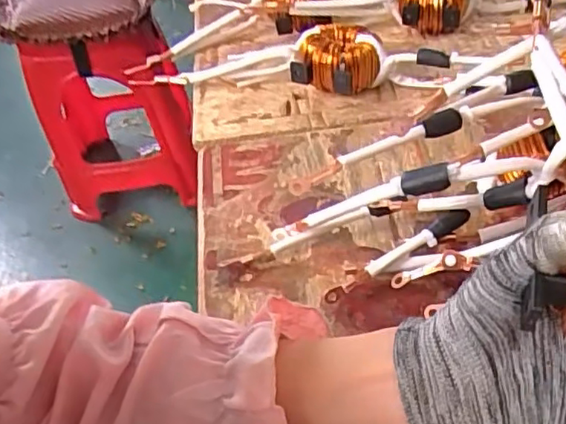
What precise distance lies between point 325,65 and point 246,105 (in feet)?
0.295

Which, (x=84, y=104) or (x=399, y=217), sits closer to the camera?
(x=399, y=217)

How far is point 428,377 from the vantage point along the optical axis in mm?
254

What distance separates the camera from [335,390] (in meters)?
0.281

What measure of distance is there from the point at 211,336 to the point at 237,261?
141 millimetres

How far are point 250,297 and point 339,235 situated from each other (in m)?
0.088

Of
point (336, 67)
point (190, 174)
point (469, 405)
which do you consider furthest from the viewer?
point (190, 174)

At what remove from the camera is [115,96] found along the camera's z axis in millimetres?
1856

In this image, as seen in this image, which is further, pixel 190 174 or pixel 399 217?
pixel 190 174

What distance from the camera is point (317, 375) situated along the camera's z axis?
11.26 inches

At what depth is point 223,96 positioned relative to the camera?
2.156 feet

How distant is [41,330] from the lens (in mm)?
314

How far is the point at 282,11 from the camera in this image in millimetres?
707

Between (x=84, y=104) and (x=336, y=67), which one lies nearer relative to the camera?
(x=336, y=67)

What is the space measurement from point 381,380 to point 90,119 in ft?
5.779

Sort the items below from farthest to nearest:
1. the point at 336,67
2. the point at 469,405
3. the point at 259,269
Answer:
the point at 336,67, the point at 259,269, the point at 469,405

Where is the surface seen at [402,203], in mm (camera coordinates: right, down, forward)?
(91, -6, 438)

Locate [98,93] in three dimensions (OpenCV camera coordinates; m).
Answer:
(-0.496, -0.313, 1.877)

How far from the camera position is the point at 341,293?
1.346ft

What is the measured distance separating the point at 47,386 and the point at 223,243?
189 millimetres

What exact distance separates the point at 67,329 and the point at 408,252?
0.220m

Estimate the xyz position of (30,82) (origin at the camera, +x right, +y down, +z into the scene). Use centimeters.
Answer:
(-52.2, -26.3, 147.2)

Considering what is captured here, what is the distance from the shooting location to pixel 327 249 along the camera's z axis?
46.0 cm
